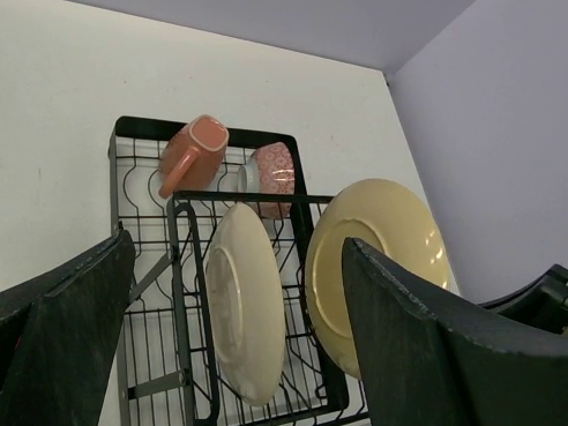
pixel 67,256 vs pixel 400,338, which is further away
pixel 67,256
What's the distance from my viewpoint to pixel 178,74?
approximately 0.750 meters
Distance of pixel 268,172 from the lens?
approximately 0.625 meters
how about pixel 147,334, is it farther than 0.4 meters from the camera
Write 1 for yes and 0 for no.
1
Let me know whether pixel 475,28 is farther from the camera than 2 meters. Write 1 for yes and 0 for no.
0
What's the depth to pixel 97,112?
approximately 0.645 meters
